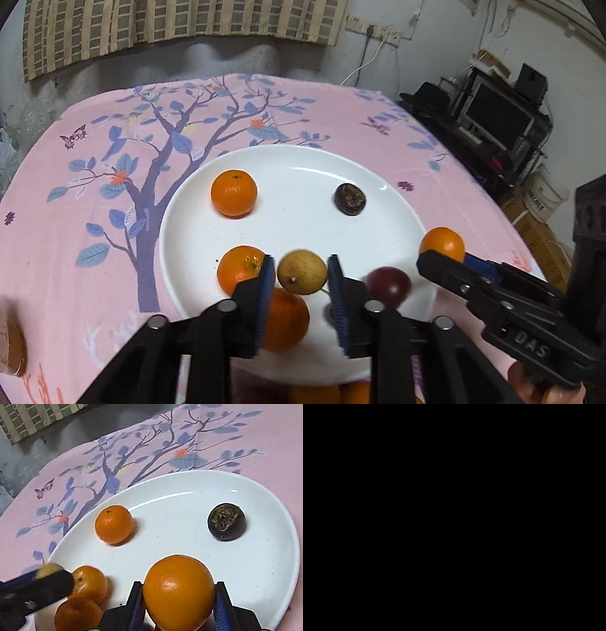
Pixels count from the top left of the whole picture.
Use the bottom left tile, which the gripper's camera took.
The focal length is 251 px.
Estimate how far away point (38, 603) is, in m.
0.124
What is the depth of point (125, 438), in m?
0.561
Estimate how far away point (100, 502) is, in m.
0.387
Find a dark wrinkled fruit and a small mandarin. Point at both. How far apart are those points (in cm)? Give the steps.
Dark wrinkled fruit: pixel (227, 522), depth ≈ 23.0 cm
Small mandarin: pixel (114, 524), depth ≈ 26.9 cm
Offset in the image plane ≈ 11.6 cm
Depth offset = 26.9 - 23.0 = 3.9 cm
Distance = √(offset in the image plane² + depth offset²) = √(11.6² + 3.9²) = 12.2 cm
